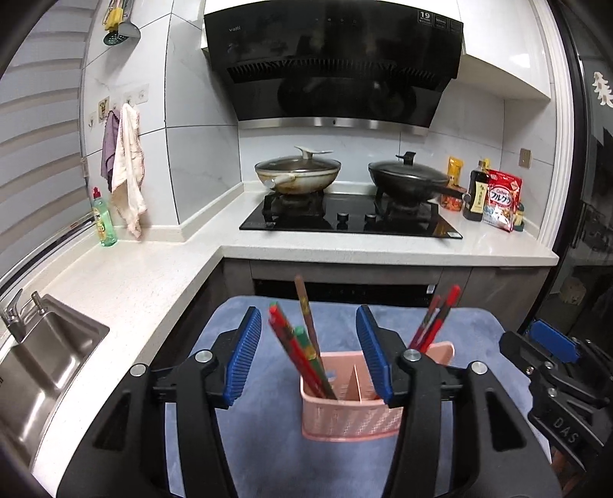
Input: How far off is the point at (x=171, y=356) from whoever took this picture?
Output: About 15.7 inches.
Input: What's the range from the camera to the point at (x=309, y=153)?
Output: About 31.1 inches.
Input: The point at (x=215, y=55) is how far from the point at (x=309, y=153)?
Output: About 20.9 inches.
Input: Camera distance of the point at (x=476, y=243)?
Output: About 26.1 inches.
